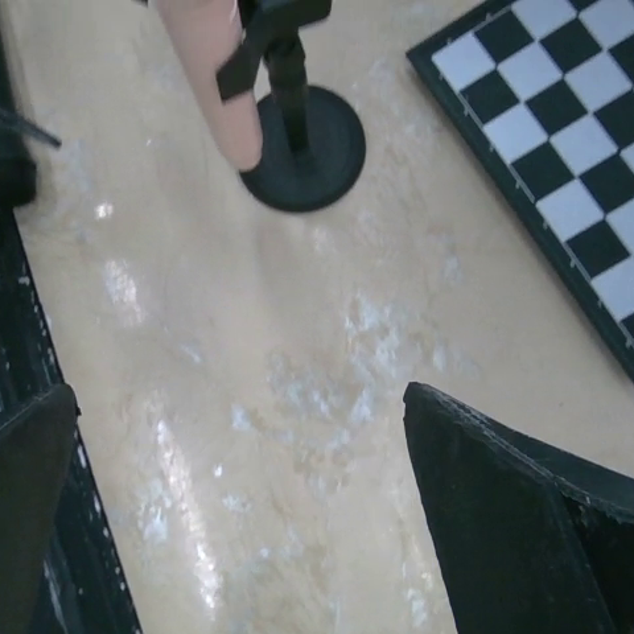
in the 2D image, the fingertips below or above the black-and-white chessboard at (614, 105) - below
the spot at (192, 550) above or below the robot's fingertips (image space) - below
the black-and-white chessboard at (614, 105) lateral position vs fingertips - 29 cm to the right
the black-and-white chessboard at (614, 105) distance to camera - 43 cm
